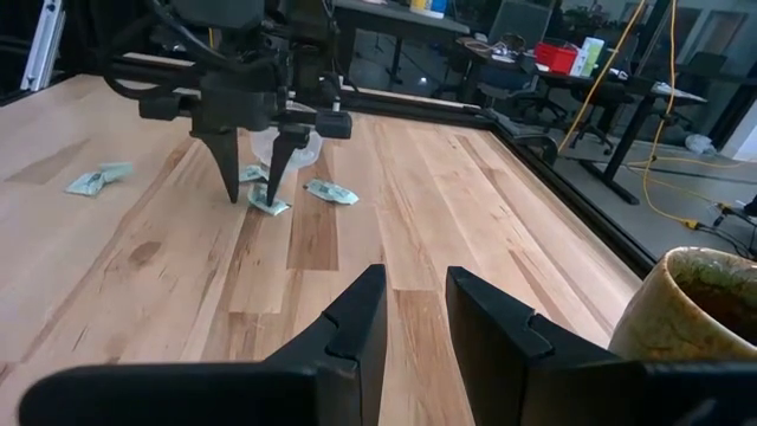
How far is the sachet at pixel (269, 205) from my fingertips, in centimeters? Number only. -> 30.5
